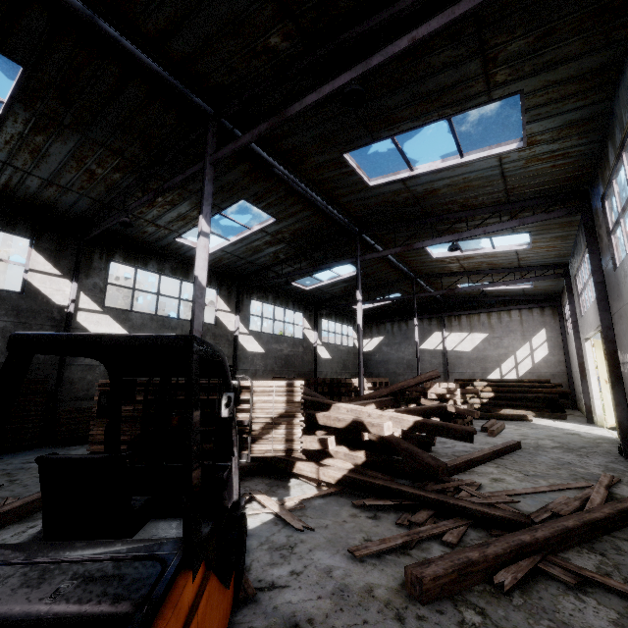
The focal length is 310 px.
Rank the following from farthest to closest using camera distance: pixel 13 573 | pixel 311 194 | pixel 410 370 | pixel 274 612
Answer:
pixel 410 370 → pixel 311 194 → pixel 274 612 → pixel 13 573

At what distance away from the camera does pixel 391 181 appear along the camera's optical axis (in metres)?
10.3

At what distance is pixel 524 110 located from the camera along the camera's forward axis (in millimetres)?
7074

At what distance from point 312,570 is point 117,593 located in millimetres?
2908

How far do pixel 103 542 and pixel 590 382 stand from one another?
18.7 m

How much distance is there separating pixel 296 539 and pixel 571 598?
2975 millimetres

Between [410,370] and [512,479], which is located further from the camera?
[410,370]

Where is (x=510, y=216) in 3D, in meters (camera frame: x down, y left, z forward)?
(-3.71, -7.48, 11.95)

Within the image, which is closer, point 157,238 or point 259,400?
point 259,400

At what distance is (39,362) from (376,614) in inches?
509

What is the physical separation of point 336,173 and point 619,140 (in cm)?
679

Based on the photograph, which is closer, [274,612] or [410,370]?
[274,612]

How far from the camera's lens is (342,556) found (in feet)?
12.4

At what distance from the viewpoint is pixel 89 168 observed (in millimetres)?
9539

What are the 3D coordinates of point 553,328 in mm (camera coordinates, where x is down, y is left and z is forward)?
(1018, -17168, 22469)

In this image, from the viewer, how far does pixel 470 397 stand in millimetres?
20750

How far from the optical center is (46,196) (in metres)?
10.6

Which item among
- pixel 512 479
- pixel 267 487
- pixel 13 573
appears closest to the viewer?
pixel 13 573

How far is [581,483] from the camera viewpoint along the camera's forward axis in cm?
628

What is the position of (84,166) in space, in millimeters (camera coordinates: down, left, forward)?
(-4446, 6898, 9453)

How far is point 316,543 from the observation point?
13.4ft

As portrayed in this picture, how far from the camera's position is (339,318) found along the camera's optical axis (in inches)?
1110

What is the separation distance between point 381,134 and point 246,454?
827cm
